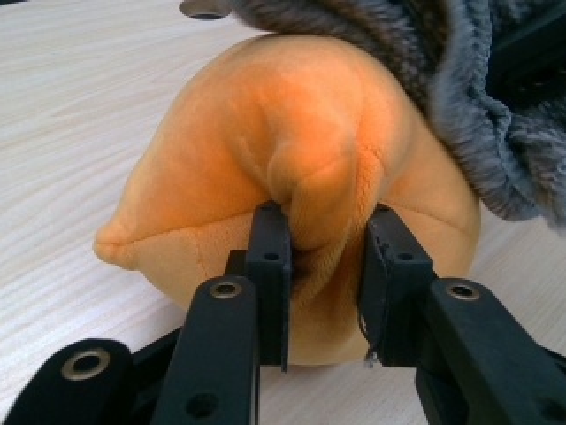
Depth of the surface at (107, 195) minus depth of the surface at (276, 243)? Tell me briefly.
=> Around 13.9 cm deeper.
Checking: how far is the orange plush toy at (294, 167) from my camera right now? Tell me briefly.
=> 8.3 cm, roughly.
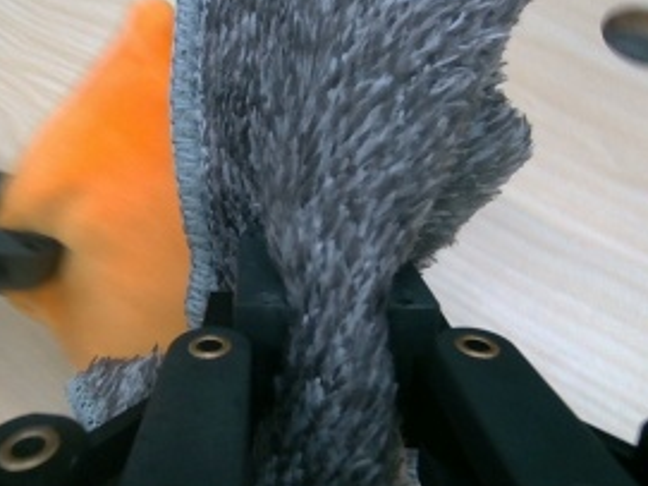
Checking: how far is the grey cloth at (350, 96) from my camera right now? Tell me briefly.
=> 8.0 cm, roughly.
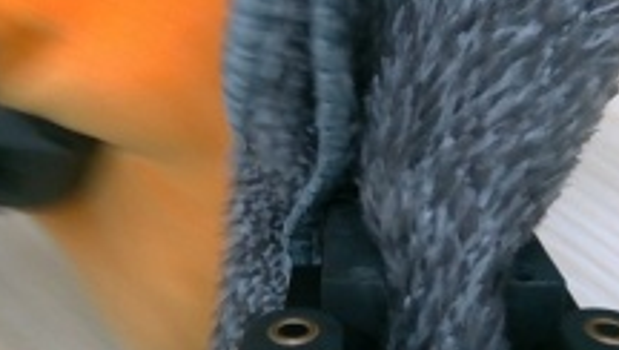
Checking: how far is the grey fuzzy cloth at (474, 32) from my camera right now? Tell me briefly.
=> 7.6 cm, roughly.
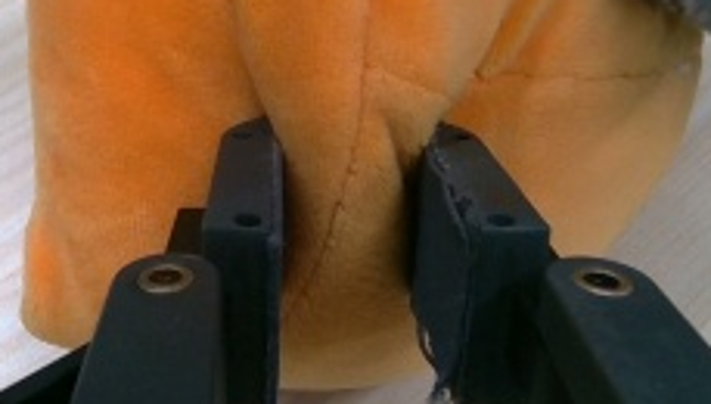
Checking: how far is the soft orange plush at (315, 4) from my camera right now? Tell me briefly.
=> 9.6 cm, roughly.
